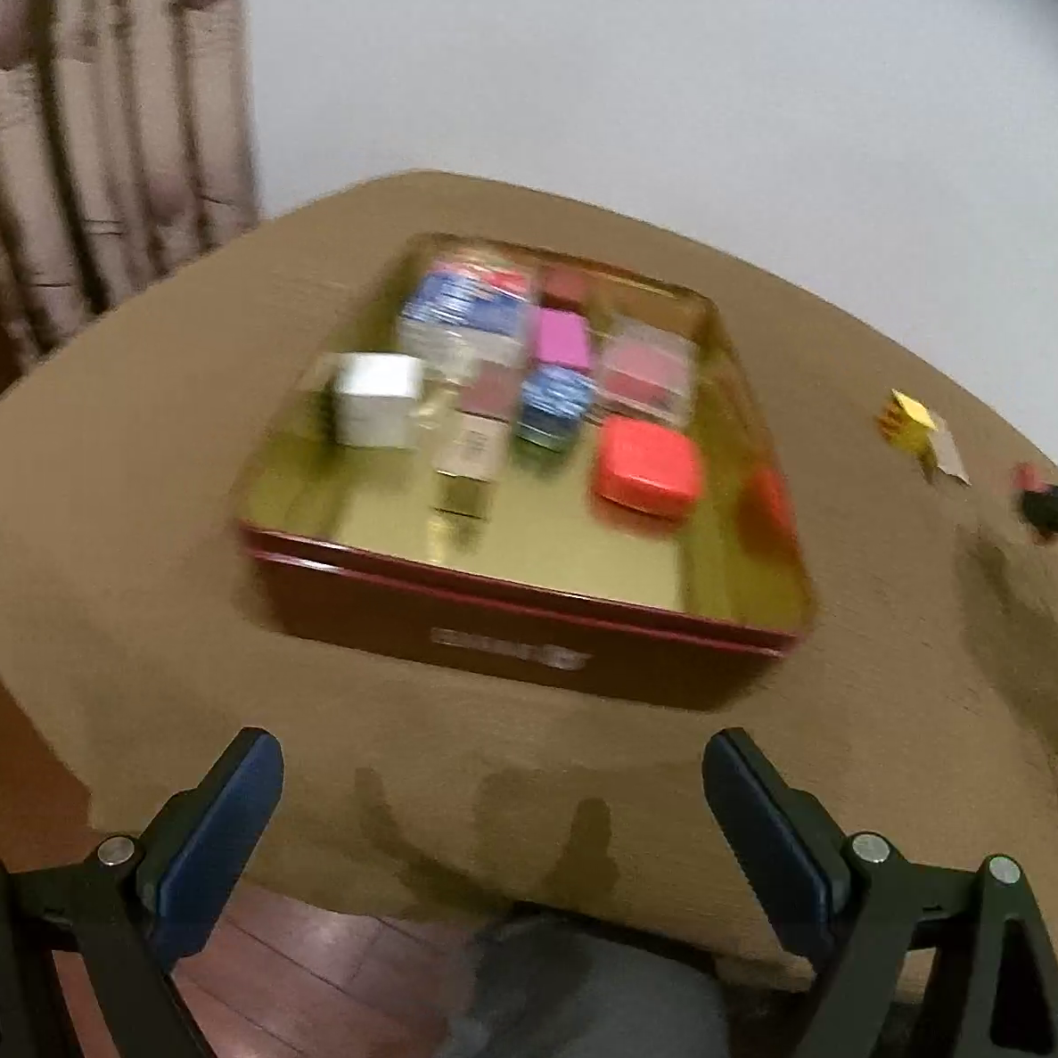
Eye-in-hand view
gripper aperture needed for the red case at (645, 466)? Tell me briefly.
Looks like 4.7 cm.
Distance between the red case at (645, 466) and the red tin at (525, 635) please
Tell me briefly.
Approximately 10.8 cm.
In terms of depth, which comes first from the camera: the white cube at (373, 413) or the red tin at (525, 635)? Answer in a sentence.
It looks like the red tin is nearer.
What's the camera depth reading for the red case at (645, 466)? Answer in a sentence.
I'd say 22.2 cm.
